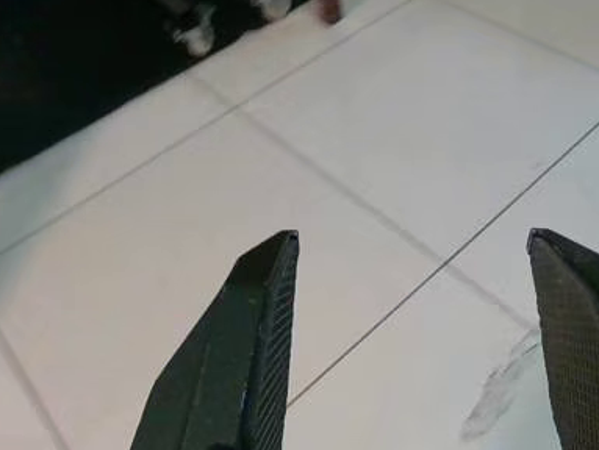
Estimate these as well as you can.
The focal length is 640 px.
is the surface at (53,230) further away than 1.9 m from cam
Return a boolean.
False
camera to the surface at (380,225) longer than camera to the surface at (251,402)? Return a boolean.
True
Can you tell how far the surface at (398,247) is from the camera, in m? No need to be exact. Digits only.
0.92
How much more remote from the camera is the surface at (286,82) than the surface at (7,349), in m? No need to be exact. Digits only.
0.29
The surface at (459,317) — depth, in m? No need to be exact. Digits only.
0.83
Say how far the surface at (459,317) is from the surface at (53,230). I need it in m. No need to be exact. Digits only.
0.65
